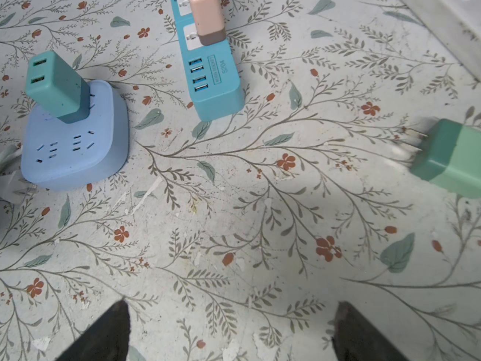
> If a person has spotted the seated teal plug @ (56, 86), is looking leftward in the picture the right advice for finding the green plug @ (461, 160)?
No.
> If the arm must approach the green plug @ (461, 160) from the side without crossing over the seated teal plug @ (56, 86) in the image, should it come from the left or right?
Right.
